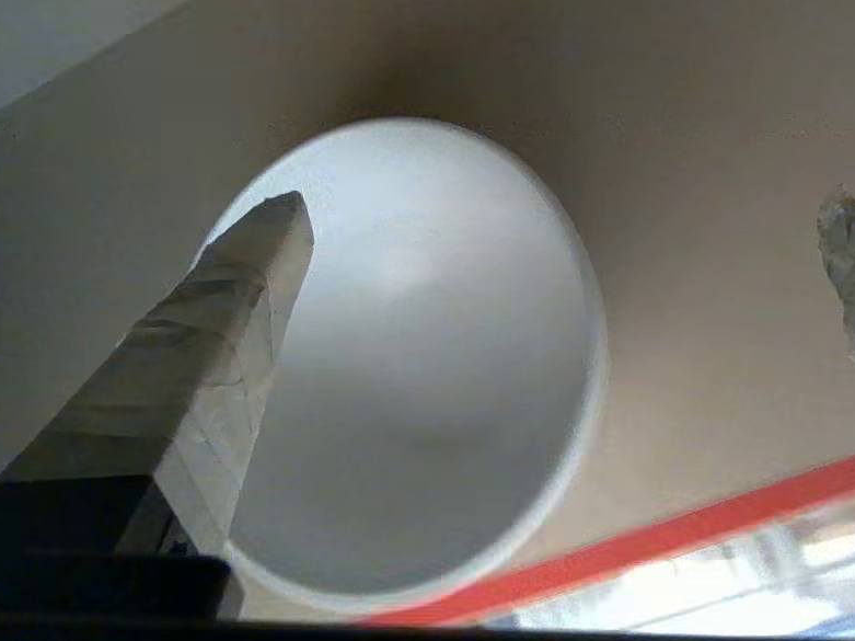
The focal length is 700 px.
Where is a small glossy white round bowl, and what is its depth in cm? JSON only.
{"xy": [446, 350], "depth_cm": 20.7}
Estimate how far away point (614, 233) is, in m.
0.229
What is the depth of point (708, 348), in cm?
21.0
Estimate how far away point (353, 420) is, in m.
0.200
